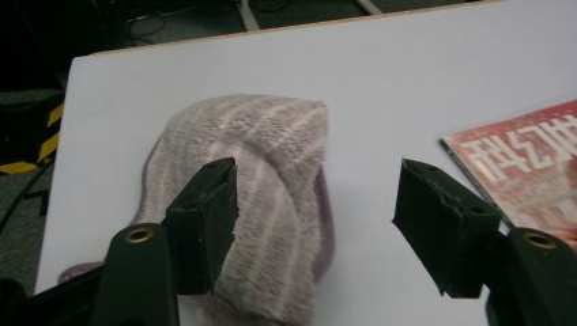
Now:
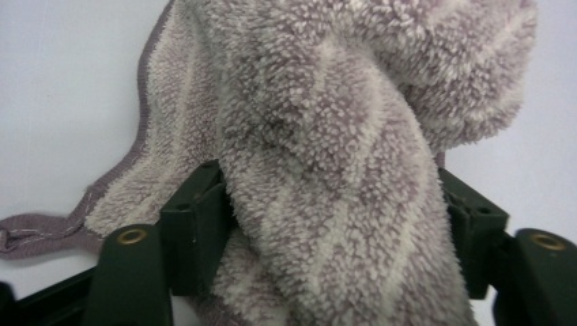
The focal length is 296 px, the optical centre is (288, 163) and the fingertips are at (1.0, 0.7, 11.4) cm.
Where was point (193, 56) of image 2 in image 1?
[169, 158]
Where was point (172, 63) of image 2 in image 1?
[159, 163]
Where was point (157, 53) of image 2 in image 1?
[152, 160]
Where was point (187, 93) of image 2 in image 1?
[165, 177]
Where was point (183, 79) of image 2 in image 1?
[163, 171]
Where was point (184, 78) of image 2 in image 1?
[164, 170]
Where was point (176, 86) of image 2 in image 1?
[160, 175]
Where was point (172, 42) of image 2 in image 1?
[160, 154]
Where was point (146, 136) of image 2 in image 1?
[144, 206]
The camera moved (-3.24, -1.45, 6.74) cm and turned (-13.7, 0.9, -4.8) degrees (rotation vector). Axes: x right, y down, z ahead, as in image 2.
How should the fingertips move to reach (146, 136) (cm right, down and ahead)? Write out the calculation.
Same point in image 1: (144, 206)
Lens distortion: small
Without the rotation = (144, 206) rotated by (13.7, -0.9, 4.8) degrees = (138, 122)
Parallax in y = 122 - 136 = -14 px
Pixels from centre = 122 - 163 = -41 px
Depth = (focal length * move down - pixels from centre * move ahead) / parallax = (296 * (-1.45) - (-41) * 6.74) / (-14) = (-429.2 - (-276.34)) / (-14) = -152.86 / (-14) = 10.9 cm
Right of the camera = (x - centre x) * depth / focal length = (146 - 288) * 10.9 / 296 = -5.2 cm
Down from the camera = (y - centre y) * depth / focal length = (136 - 163) * 10.9 / 296 = -1.0 cm
Offset = (right, down, depth) - fingertips = (-5.2, -1.0, 10.9) - (1.0, 0.7, 11.4) = (-6.2, -1.7, -0.5) cm
Between the fingers? no
